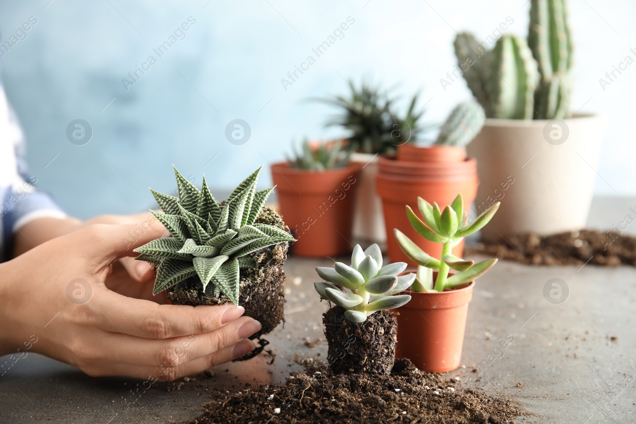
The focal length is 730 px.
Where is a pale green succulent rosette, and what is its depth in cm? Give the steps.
Position in the image: (364, 283)
Edges: (313, 286), (414, 279)
Span in the image = √((414 - 313)² + (286 - 279)²) = 101 px
True span ≈ 6.7 cm
Distance = focal length · true span / span in the image = 730 · 6.7 / 101 = 48.4 cm
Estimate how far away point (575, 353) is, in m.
0.580
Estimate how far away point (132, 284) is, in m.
0.572
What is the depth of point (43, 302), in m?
0.486
